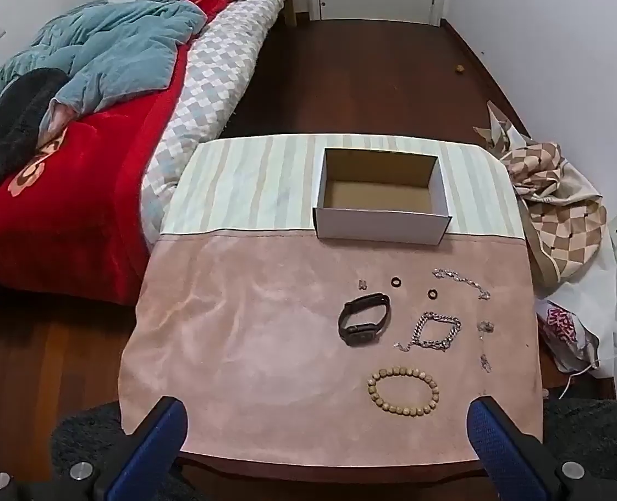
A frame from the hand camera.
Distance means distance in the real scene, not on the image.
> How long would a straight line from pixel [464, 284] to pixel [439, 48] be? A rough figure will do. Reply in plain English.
1990 mm
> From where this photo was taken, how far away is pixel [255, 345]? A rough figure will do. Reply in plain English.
It's 412 mm away.
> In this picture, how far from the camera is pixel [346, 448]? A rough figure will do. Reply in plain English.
Pixel [346, 448] sits about 336 mm away.
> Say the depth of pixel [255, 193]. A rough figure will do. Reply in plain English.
Its depth is about 547 mm.
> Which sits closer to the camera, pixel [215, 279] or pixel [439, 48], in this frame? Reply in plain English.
Pixel [215, 279], it seems.
